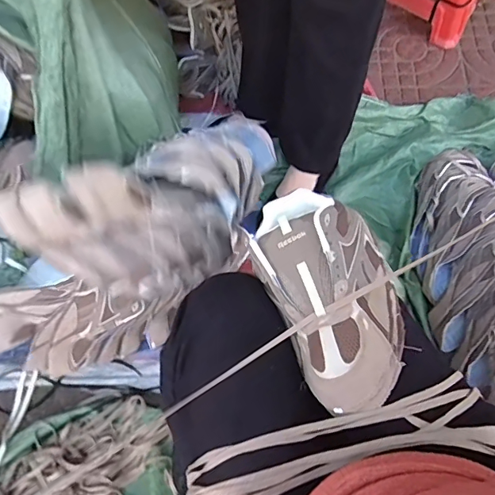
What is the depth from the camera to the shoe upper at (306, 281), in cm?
52.3
